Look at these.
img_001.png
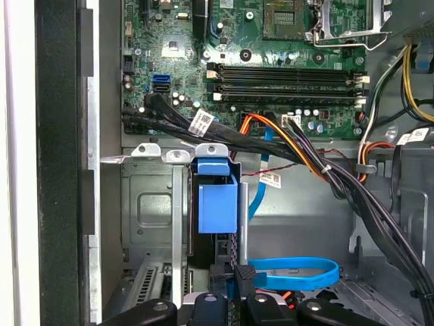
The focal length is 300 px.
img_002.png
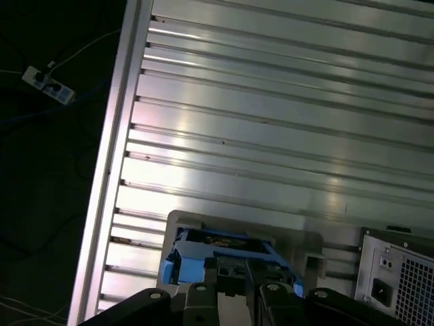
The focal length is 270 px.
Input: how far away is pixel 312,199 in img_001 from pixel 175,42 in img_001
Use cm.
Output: 21.8 centimeters
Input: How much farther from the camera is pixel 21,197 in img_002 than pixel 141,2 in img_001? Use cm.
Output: 89.0 centimeters
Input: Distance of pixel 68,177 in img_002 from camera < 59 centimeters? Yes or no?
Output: No
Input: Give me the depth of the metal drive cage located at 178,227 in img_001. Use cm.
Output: 16.3 centimeters
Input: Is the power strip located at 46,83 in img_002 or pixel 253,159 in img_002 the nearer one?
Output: Pixel 253,159 in img_002
